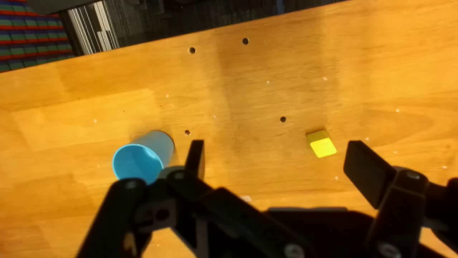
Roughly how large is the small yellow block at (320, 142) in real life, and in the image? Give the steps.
Actual span ≈ 3.9 cm
Endpoints: (314, 132), (327, 155)
Span in the image = sqrt((327 - 314)^2 + (155 - 132)^2) = 26 px
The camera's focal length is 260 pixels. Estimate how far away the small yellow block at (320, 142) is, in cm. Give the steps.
Distance = focal length * actual span / span in the image = 260 * 3.9 / 26 = 39.0 cm
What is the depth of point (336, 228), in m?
0.09
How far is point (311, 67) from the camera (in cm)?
38.5
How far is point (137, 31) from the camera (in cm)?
117.6
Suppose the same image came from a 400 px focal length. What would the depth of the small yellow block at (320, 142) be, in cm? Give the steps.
Distance = focal length * actual span / span in the image = 400 * 3.9 / 26 = 60.0 cm
